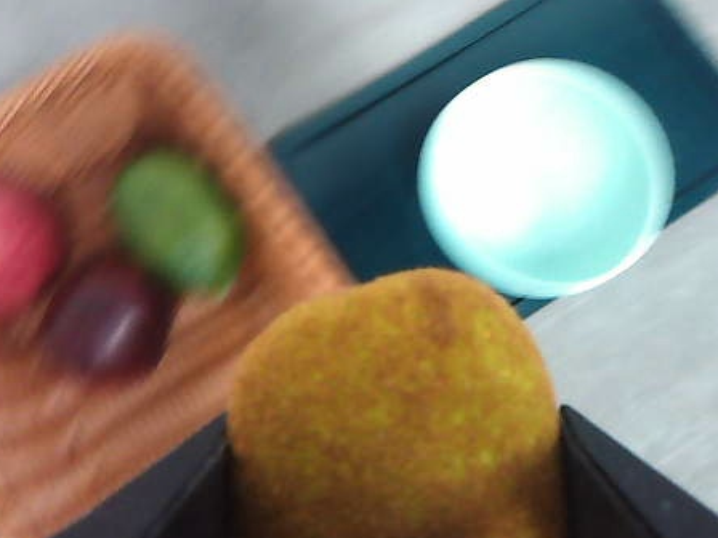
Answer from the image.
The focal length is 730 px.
If the mint-green bowl near column 545, row 173 had to be moved to sit on the centre marker, should it go left or right? Return JSON. Answer: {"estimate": "left"}
Should the operator aim the camera further left or right to frame the green fruit near column 180, row 223 in the middle? Return JSON. Answer: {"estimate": "left"}
If someone blew on the mint-green bowl near column 545, row 173 from the side facing the middle of the photo, which way would it drift in the image, right or left? Return JSON. Answer: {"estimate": "right"}
